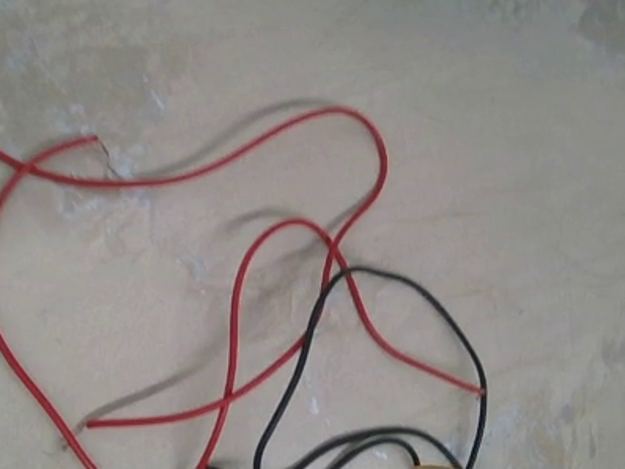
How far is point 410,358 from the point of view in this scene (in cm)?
31.9

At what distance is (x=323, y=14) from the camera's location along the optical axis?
1.109 ft

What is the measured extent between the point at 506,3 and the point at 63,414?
1.165 ft

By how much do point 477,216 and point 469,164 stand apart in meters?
0.031

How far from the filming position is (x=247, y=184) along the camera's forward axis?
0.971ft

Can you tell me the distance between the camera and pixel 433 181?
1.156 feet

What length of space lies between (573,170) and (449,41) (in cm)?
11.5

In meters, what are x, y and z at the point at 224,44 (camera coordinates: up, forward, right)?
(0.093, 0.305, -0.044)

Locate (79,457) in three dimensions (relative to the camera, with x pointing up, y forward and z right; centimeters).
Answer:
(-8.9, 23.2, -9.3)

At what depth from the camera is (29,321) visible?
0.235 m

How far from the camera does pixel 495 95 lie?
0.389 metres

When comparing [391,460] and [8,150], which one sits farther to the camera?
[391,460]

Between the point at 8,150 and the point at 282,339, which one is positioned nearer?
the point at 8,150

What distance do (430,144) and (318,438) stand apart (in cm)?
17.4

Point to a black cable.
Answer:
(299, 375)

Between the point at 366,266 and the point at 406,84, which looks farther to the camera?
the point at 406,84

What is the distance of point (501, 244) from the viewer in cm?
36.8

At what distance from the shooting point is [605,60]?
1.462 feet
